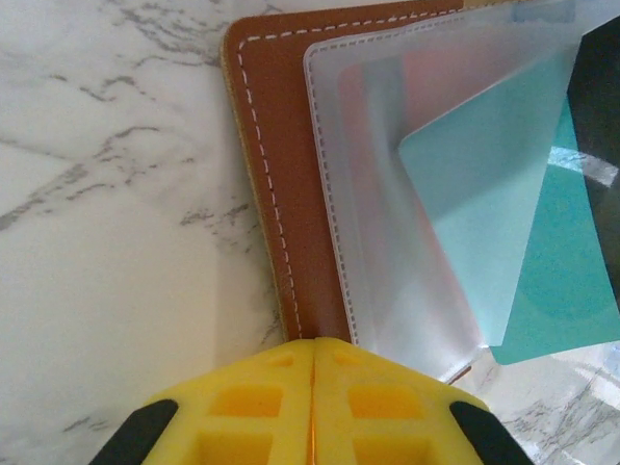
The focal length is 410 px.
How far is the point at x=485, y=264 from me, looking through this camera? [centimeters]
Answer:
Roughly 11.1 centimeters.
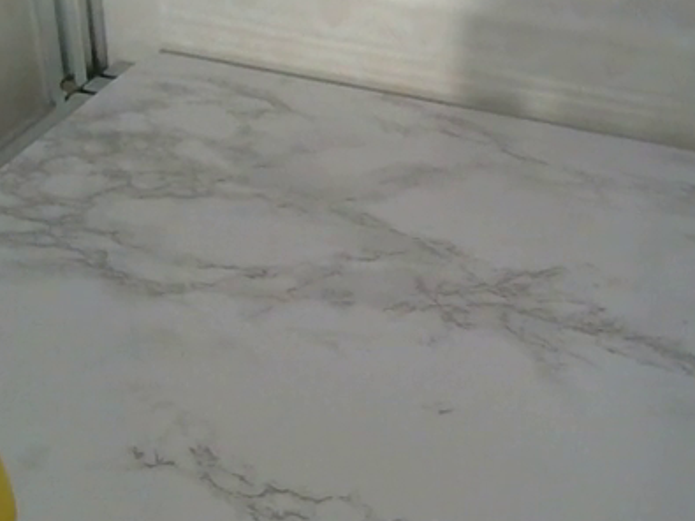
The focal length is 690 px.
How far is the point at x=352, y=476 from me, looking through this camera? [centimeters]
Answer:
Roughly 22.9 centimeters.
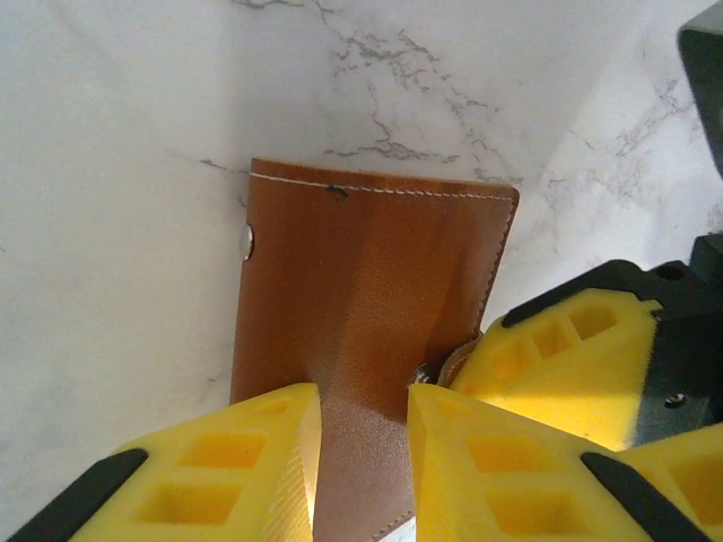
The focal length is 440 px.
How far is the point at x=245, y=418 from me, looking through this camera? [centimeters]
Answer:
Roughly 7.5 centimeters.
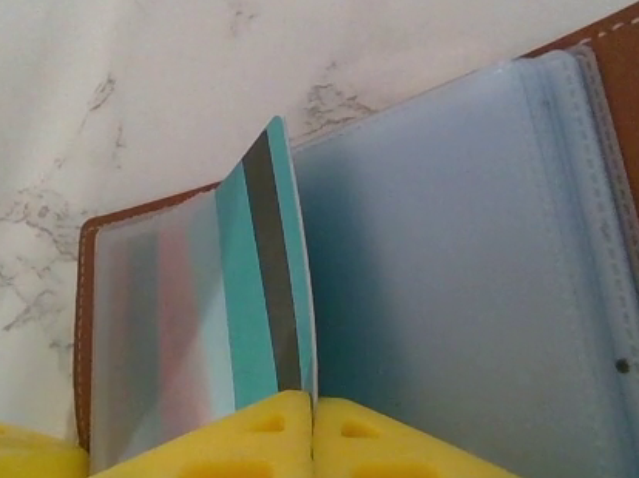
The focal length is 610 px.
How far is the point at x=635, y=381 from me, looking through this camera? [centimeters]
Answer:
Roughly 8.7 centimeters.
